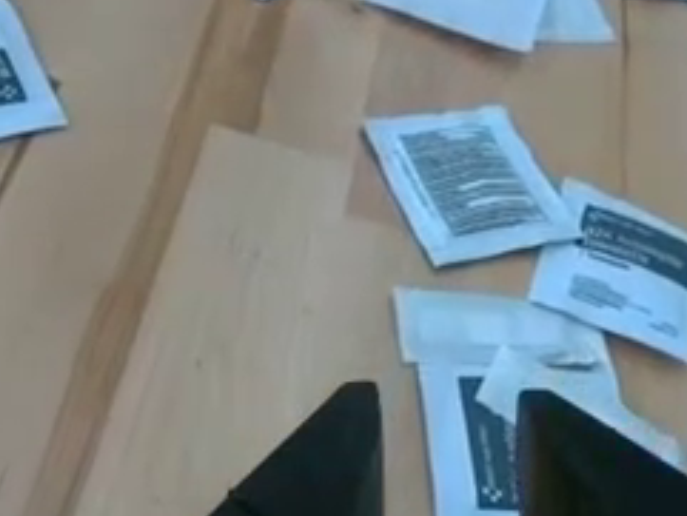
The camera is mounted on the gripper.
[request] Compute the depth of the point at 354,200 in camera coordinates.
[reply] 0.265 metres
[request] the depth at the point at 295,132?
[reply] 0.276 metres
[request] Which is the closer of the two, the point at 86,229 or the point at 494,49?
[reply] the point at 86,229
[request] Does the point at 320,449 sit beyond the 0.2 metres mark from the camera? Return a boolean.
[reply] false
